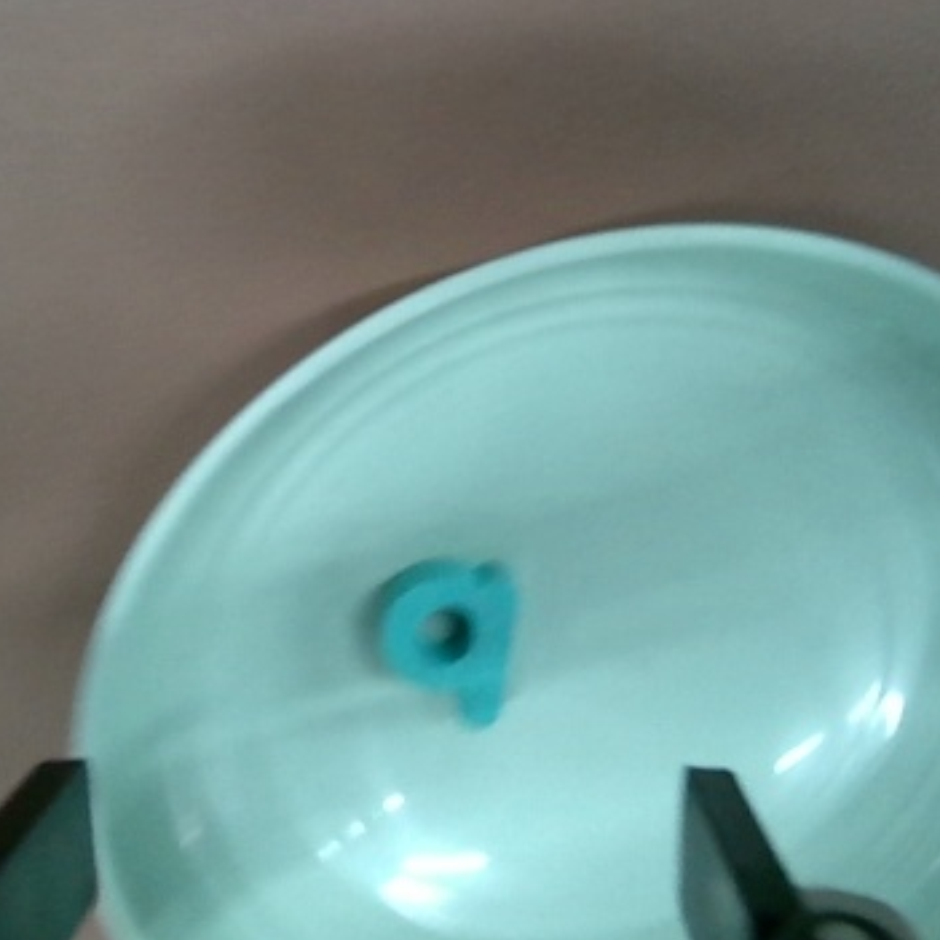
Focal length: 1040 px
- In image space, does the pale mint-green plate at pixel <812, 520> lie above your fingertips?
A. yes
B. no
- A
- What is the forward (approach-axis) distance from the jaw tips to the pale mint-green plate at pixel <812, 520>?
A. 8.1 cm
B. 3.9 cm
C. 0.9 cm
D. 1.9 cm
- B
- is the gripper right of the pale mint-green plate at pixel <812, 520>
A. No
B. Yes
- A
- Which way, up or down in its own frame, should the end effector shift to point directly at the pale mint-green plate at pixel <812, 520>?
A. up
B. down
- A
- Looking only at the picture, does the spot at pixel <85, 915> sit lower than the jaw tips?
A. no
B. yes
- B
